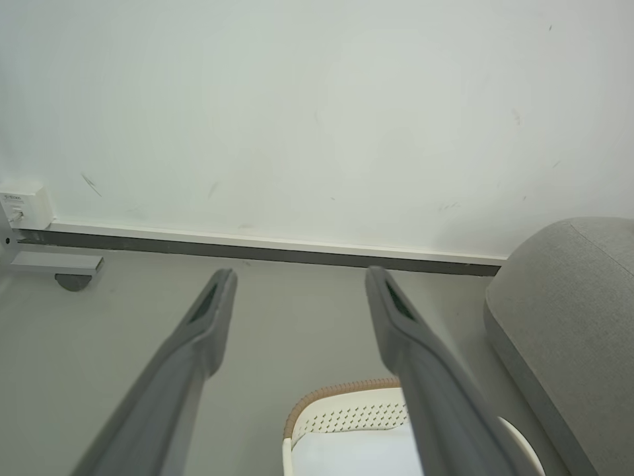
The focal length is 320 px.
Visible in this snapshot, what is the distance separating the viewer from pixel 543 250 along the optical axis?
1.942ft

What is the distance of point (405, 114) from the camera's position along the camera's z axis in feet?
2.232

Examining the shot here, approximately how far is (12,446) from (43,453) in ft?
0.157

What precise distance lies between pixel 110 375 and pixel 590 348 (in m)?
0.760

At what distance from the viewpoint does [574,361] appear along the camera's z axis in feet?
1.635

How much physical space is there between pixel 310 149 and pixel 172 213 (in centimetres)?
35.2

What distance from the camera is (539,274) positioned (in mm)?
583

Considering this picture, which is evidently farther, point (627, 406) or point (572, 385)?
point (572, 385)

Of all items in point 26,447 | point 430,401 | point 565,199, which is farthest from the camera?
point 565,199

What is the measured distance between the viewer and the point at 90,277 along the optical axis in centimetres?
64.7

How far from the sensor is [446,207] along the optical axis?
0.825 m

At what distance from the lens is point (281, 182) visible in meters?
0.729

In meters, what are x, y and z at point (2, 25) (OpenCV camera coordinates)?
(-0.531, -0.364, 0.494)

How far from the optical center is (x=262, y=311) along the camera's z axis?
70.1 cm

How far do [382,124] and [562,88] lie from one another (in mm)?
377

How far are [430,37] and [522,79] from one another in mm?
217

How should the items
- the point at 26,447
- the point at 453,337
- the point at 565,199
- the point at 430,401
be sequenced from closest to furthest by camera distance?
1. the point at 430,401
2. the point at 26,447
3. the point at 453,337
4. the point at 565,199

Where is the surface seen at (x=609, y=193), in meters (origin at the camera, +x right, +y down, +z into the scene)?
(0.752, -0.115, 0.857)

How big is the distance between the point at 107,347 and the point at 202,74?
0.534 meters

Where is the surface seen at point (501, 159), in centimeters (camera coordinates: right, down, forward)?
(42.2, -17.8, 76.7)

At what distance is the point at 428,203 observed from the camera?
31.87 inches

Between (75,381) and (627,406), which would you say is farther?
(75,381)

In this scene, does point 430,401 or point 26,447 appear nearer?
point 430,401
